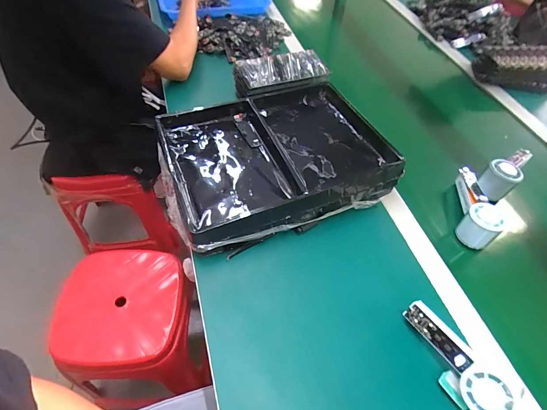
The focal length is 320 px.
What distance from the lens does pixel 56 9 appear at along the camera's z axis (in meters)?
0.654

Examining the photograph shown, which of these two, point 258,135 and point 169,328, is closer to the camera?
point 258,135

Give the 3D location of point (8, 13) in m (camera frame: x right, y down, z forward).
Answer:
(-0.622, -0.449, 0.764)

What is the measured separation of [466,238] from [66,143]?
992mm

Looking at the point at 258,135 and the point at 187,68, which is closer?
the point at 258,135

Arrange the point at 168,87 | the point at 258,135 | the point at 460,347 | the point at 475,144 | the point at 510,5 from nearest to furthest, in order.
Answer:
the point at 460,347 < the point at 258,135 < the point at 168,87 < the point at 510,5 < the point at 475,144

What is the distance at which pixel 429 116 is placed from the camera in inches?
65.48

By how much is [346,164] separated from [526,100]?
2.087ft

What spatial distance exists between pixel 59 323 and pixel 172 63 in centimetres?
63.6

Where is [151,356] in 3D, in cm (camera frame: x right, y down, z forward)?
(-26.0, 32.3, 69.0)

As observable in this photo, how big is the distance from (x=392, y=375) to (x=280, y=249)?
0.760 ft

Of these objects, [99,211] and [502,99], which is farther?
[99,211]

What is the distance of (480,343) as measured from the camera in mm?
431

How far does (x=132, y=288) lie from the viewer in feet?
2.519

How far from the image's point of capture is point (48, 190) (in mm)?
1007

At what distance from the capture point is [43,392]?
1.132 ft

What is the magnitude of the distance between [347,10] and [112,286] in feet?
5.050

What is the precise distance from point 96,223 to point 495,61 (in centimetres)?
165.1

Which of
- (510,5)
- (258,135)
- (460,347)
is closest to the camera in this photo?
(460,347)

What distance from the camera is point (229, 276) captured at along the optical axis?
0.482 meters

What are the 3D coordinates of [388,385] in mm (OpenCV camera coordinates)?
(150, 235, 422)

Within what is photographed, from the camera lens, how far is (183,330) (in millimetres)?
772

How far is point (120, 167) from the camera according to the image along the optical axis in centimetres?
95.0
